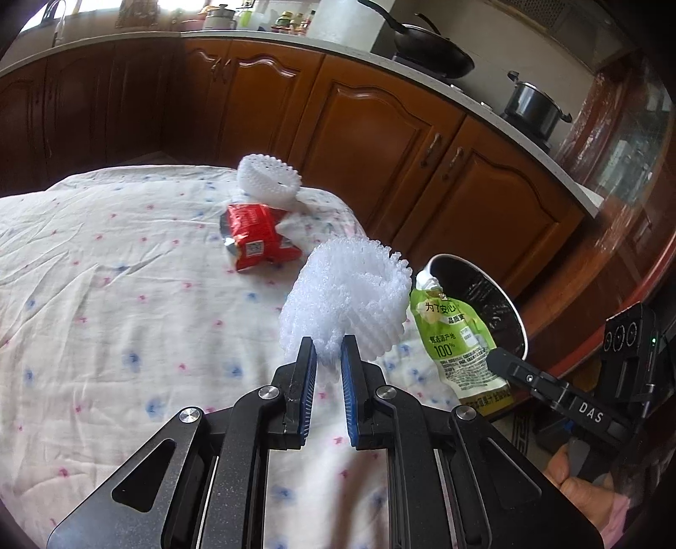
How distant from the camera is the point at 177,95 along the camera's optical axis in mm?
885

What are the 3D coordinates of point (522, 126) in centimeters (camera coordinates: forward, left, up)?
(56.5, -65.1, 49.9)

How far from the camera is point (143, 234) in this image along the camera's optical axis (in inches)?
8.86

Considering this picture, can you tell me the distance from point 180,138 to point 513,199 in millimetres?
1411

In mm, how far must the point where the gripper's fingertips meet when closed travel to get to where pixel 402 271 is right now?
57

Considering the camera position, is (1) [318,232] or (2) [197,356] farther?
(1) [318,232]

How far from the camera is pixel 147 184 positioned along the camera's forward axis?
0.28 metres

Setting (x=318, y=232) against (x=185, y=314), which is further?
(x=318, y=232)

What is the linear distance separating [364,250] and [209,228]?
0.20 meters

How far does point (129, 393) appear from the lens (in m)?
0.13

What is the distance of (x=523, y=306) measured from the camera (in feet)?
2.25

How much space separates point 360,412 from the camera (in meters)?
0.07

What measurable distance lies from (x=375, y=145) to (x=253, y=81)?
51.8cm

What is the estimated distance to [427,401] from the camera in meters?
0.21

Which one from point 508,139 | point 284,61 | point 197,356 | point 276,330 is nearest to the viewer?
point 197,356

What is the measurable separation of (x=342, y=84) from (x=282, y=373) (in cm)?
79.4

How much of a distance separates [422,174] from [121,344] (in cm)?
73.9

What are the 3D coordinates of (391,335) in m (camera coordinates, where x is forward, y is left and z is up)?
(0.126, -0.033, -0.029)

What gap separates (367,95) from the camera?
1.958 ft

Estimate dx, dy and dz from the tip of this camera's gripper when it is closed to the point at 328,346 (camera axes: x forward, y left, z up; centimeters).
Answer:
(-2.0, -0.1, 0.5)

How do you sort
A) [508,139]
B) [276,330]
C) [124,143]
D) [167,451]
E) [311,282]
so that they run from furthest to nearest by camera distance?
1. [124,143]
2. [508,139]
3. [276,330]
4. [311,282]
5. [167,451]

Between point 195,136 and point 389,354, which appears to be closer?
point 389,354

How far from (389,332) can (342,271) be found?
0.04 m

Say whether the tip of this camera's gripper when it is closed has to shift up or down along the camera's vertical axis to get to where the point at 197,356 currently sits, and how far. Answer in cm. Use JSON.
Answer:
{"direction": "down", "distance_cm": 2.4}

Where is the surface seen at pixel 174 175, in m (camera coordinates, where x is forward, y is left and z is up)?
(0.414, 0.291, 0.198)

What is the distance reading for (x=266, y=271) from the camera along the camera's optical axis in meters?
0.25

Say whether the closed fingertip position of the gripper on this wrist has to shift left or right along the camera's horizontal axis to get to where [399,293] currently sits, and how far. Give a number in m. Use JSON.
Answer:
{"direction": "right", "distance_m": 0.037}
